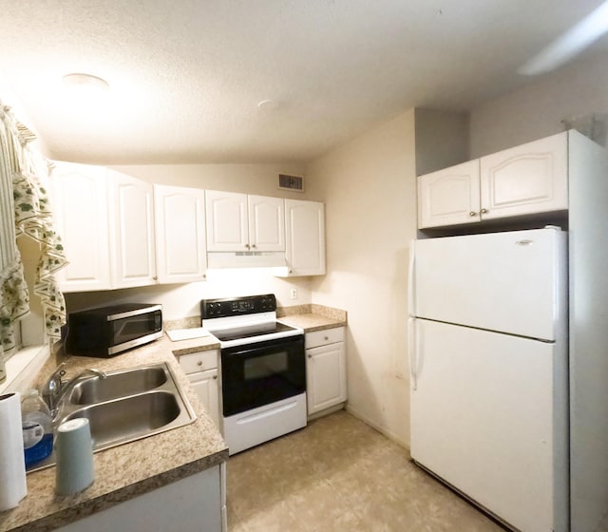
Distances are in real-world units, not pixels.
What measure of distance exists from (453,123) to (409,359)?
5.79ft

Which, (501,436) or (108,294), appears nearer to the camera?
(501,436)

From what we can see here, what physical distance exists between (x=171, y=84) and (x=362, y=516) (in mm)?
2549

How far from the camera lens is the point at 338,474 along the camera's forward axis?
6.50 ft

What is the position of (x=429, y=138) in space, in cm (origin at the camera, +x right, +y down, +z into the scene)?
(90, -91, 208)

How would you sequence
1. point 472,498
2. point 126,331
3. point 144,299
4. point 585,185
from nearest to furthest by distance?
point 585,185
point 472,498
point 126,331
point 144,299

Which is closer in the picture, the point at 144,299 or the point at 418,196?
the point at 418,196

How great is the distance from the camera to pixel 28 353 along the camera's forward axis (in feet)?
4.70

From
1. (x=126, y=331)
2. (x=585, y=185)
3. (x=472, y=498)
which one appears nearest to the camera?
(x=585, y=185)

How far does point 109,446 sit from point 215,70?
63.4 inches

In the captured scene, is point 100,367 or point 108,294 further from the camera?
point 108,294

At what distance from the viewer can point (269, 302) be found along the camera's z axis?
2896 millimetres

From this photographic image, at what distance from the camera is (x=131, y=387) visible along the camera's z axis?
1687mm

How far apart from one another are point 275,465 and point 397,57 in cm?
265

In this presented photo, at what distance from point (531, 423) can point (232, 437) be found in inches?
73.8

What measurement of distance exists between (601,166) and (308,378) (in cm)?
240

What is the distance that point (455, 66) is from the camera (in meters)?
1.59

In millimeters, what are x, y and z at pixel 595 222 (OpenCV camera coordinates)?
(1460, -217, 1459)

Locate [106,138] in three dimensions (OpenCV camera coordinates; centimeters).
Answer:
(-132, -85, 194)

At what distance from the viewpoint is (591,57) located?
162 cm

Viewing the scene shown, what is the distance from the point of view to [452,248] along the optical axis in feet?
5.58

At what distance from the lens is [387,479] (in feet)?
6.31

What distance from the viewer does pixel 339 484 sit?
1896 millimetres
